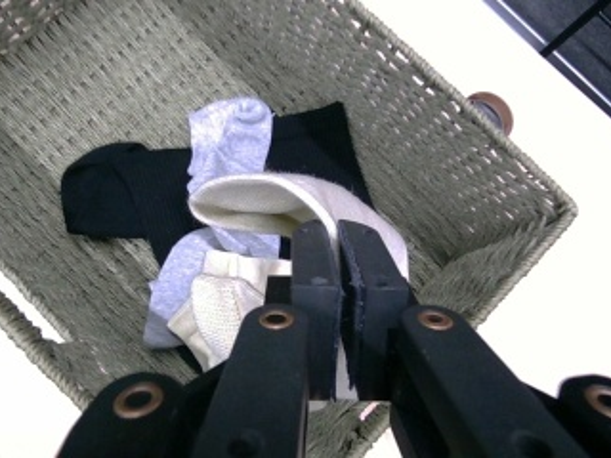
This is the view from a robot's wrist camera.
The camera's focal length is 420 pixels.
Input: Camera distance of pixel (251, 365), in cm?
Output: 6.2 cm
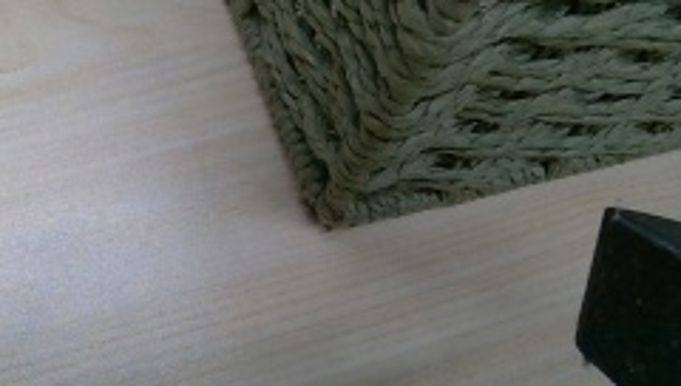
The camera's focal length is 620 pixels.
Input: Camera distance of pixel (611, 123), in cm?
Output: 15.5 cm
